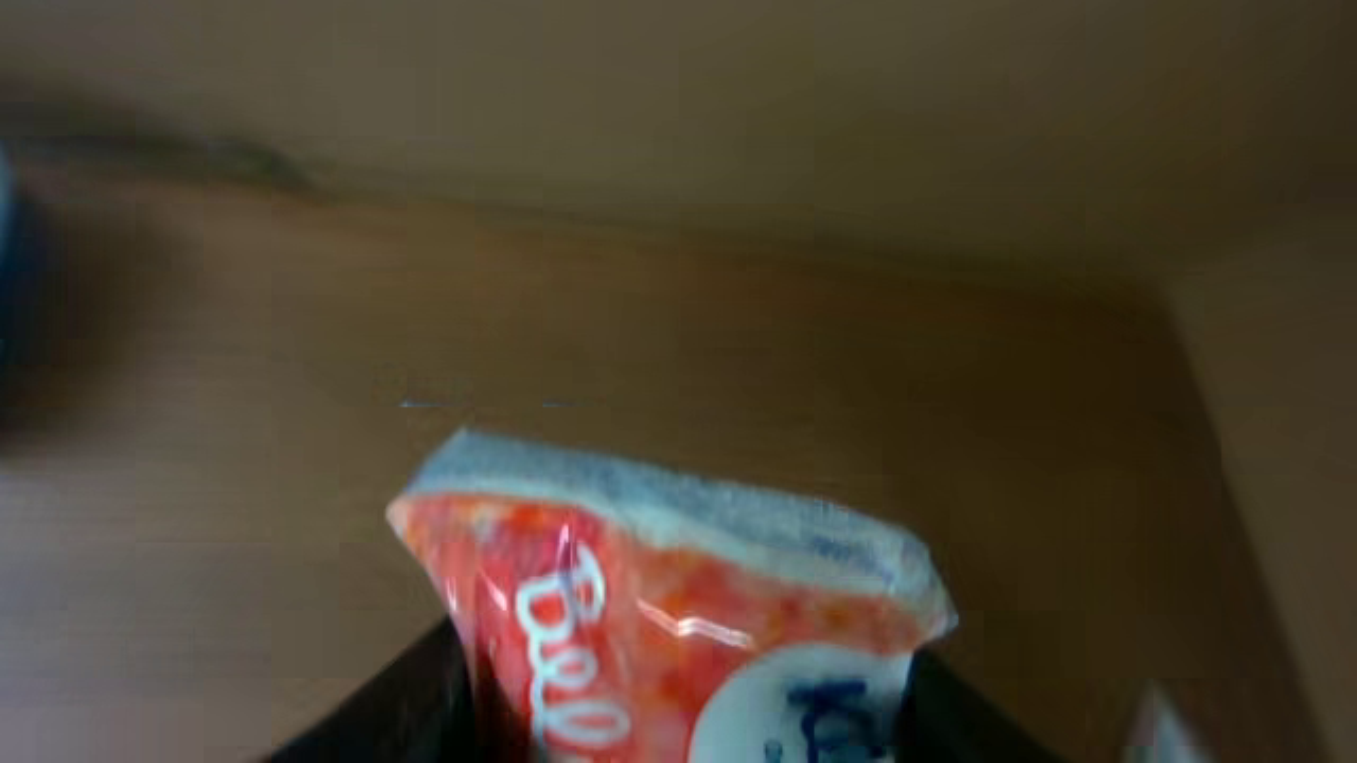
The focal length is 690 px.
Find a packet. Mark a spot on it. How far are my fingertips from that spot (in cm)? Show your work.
Where the fingertips would meet: pixel (670, 632), depth ≈ 9.5 cm
Packet: pixel (694, 615), depth ≈ 8.2 cm
Ahead = object depth - fingertip depth = 8.2 - 9.5 = -1.3 cm
Right of the fingertips ≈ 0.3 cm
Down from the fingertips ≈ -0.7 cm
Total distance = sqrt(ahead^2 + right^2 + down^2) = sqrt((-1.3)^2 + 0.3^2 + (-0.7)^2) = 1.5 cm
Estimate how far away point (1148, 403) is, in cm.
52.9
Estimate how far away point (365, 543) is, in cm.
31.4
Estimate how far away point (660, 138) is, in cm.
35.0
